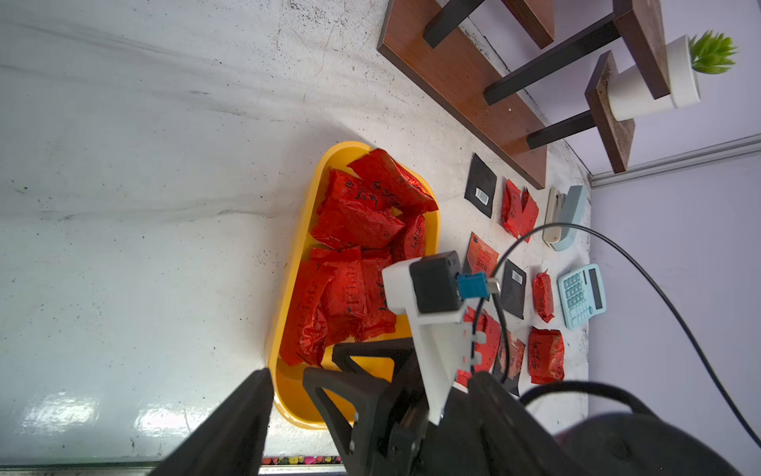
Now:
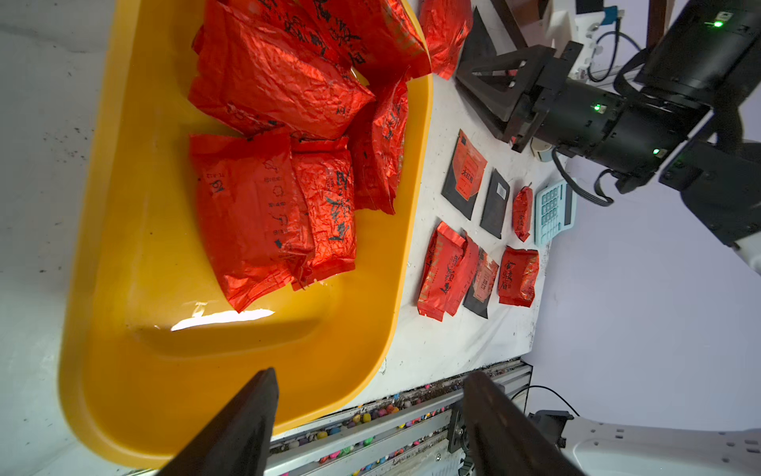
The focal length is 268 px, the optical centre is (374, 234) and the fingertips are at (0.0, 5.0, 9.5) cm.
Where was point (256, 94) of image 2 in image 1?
[343, 230]
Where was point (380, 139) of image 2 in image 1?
[409, 247]
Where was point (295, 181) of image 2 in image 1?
[362, 275]
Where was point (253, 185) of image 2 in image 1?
[340, 276]
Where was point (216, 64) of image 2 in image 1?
[326, 219]
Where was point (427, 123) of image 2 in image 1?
[438, 235]
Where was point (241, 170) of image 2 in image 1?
[335, 268]
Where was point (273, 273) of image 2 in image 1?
[343, 329]
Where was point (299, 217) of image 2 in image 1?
[361, 295]
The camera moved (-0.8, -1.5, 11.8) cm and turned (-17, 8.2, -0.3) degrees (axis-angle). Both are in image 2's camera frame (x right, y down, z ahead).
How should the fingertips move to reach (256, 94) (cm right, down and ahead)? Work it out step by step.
Match in image 1: (343, 230)
Lens distortion: small, but non-square pixels can throw off triangulation
Depth by eye: about 14.1 cm
Right of the camera: about -6.2 cm
Down from the camera: about -6.9 cm
Offset = (right, down, depth) - fingertips = (-6.2, -6.9, 14.1) - (0.0, 5.0, 9.5) = (-6.2, -11.9, 4.6) cm
Between the fingers? no
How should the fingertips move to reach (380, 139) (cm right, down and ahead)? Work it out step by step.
Match in image 1: (409, 247)
Lens distortion: small, but non-square pixels can throw off triangulation
Depth by eye: about 18.6 cm
Right of the camera: about 0.4 cm
Down from the camera: about -6.2 cm
Offset = (right, down, depth) - fingertips = (0.4, -6.2, 18.6) - (0.0, 5.0, 9.5) = (0.4, -11.2, 9.1) cm
Between the fingers? no
